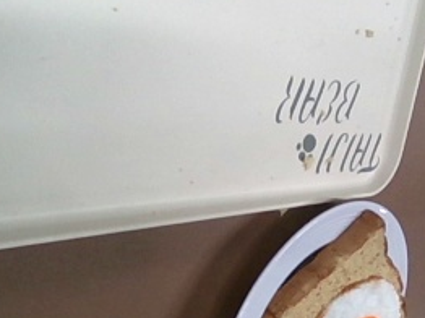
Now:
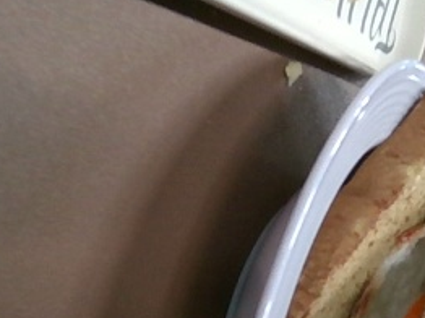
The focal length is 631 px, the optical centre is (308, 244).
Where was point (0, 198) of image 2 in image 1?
[140, 291]
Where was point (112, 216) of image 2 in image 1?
[181, 289]
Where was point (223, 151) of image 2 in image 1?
[237, 255]
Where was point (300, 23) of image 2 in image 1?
[284, 190]
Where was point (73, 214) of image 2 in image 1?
[165, 291]
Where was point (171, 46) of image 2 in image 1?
[206, 225]
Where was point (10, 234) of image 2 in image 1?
[143, 301]
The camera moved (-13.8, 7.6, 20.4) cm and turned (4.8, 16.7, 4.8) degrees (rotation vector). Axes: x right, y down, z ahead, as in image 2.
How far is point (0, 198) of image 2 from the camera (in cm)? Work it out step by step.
Same point in image 1: (140, 291)
Lens distortion: small
Without the rotation = (140, 291) rotated by (-4.8, -16.7, -4.8) degrees = (-76, 379)
Shift in y = 379 - 198 = 181 px
Pixels from centre = 379 - 244 = 135 px
Depth = (focal length · move down - pixels from centre · move ahead) / shift = (631 · 7.6 - 135 · 20.4) / 181 = (4795.6 - 2754) / 181 = 2041.6 / 181 = 11.3 cm
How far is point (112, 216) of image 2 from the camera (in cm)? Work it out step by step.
Same point in image 1: (181, 289)
Lens distortion: small
Without the rotation = (181, 289) rotated by (-4.8, -16.7, -4.8) degrees = (-24, 371)
Shift in y = 371 - 216 = 155 px
Pixels from centre = 371 - 244 = 127 px
Depth = (focal length · move down - pixels from centre · move ahead) / shift = (631 · 7.6 - 127 · 20.4) / 155 = (4795.6 - 2590.8) / 155 = 2204.8 / 155 = 14.2 cm
